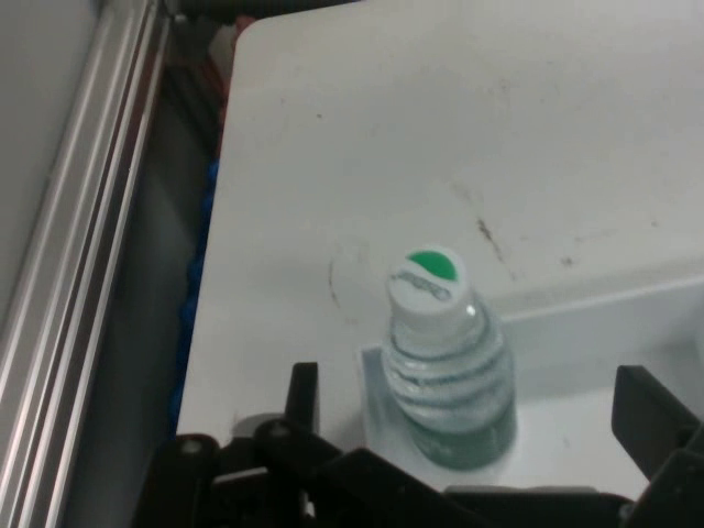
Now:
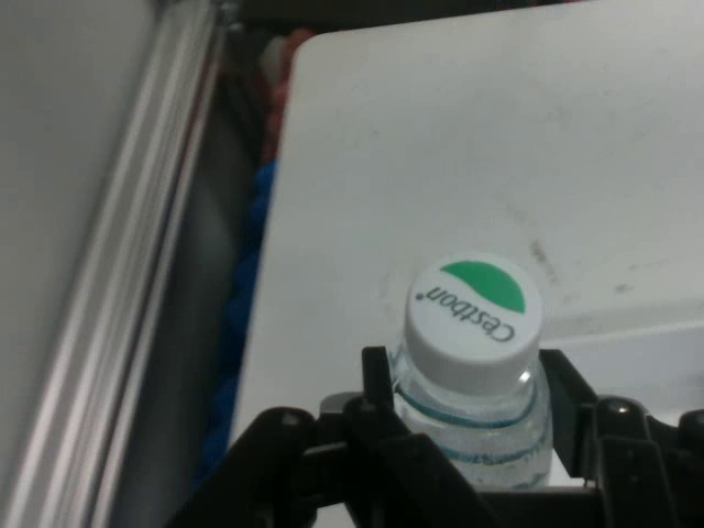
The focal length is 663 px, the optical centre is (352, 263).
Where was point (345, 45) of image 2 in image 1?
[289, 31]
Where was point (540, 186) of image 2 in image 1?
[485, 164]
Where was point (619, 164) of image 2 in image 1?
[562, 138]
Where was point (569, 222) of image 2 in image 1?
[514, 198]
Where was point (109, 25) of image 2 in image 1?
[46, 20]
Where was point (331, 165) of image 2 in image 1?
[277, 152]
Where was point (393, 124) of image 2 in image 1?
[338, 109]
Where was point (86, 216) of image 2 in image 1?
[29, 215]
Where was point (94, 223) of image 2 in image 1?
[37, 223]
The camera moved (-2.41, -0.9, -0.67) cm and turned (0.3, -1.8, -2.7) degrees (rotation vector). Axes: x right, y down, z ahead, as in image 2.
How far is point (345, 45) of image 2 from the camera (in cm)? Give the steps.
Match in image 1: (289, 31)
Lens distortion: small
Without the rotation = (289, 31) rotated by (-0.3, 1.8, 2.7) degrees = (321, 33)
Shift in x = 321 - 345 = -24 px
Pixels from centre = 321 - 352 = -31 px
Depth = (focal length * move right - pixels from centre * move ahead) / shift = (663 * (-2.41) - (-31) * (-0.67)) / (-24) = (-1597.83 - 20.77) / (-24) = -1618.6 / (-24) = 67.4 cm
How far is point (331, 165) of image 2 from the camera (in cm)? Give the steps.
Match in image 1: (277, 152)
Lens distortion: small
Without the rotation = (277, 152) rotated by (-0.3, 1.8, 2.7) degrees = (303, 153)
Shift in x = 303 - 331 = -28 px
Pixels from centre = 303 - 352 = -49 px
Depth = (focal length * move right - pixels from centre * move ahead) / shift = (663 * (-2.41) - (-49) * (-0.67)) / (-28) = (-1597.83 - 32.83) / (-28) = -1630.66 / (-28) = 58.2 cm
